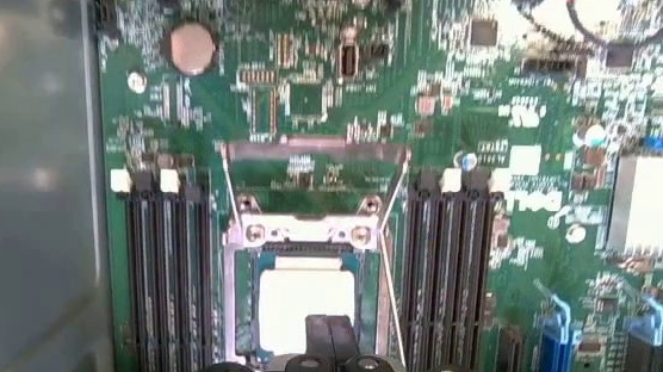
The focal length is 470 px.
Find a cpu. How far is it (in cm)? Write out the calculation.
Pixel: (299, 290)
Opposite edges: (258, 312), (354, 312)
Apparent size = 354 − 258 = 96 px
Real size ≈ 4.3 cm
Depth = focal length × real size ÷ apparent size = 470 × 4.3 ÷ 96 = 21.1 cm
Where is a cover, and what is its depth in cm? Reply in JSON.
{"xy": [313, 150], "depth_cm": 20.4}
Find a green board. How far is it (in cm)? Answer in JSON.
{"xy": [299, 61], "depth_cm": 19.7}
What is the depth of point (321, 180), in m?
0.206
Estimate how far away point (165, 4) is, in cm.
19.4
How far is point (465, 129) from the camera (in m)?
0.201
